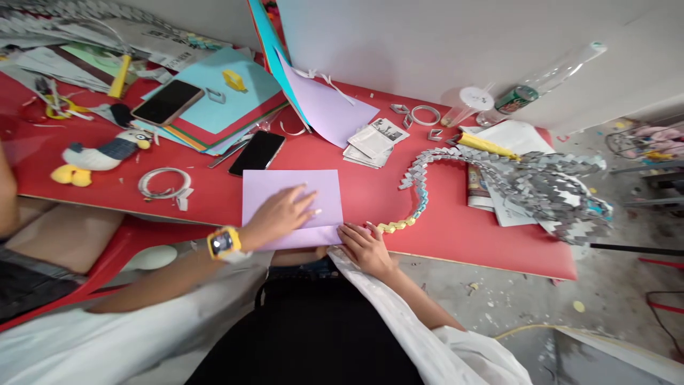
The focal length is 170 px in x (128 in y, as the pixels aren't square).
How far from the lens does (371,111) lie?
477 millimetres

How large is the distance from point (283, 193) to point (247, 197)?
0.424 feet

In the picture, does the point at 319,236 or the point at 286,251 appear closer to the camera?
the point at 319,236

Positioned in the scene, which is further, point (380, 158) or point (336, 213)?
point (380, 158)

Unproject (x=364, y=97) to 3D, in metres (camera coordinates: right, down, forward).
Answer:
(0.056, -0.379, 0.497)

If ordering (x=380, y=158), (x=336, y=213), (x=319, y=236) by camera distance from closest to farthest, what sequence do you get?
1. (x=319, y=236)
2. (x=336, y=213)
3. (x=380, y=158)

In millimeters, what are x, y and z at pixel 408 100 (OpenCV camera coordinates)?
(191, -376, 510)

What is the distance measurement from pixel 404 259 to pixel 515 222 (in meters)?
0.726

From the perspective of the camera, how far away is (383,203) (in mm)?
412

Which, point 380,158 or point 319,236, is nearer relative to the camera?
point 319,236

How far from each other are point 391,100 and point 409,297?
2.155 ft

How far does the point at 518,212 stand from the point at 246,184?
0.675m

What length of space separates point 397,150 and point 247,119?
397mm

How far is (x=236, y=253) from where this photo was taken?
0.225 m

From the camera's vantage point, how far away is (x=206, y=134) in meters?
0.392

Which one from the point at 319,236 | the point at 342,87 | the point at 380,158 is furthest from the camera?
the point at 342,87

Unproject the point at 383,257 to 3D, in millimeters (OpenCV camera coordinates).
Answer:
(75, 166, 328)

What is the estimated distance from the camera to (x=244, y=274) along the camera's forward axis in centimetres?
41.6

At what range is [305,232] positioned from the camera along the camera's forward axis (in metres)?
0.327

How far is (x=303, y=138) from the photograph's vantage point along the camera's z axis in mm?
430

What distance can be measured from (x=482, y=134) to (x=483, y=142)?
62 mm

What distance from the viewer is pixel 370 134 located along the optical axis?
448mm

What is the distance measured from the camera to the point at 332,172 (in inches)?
16.04
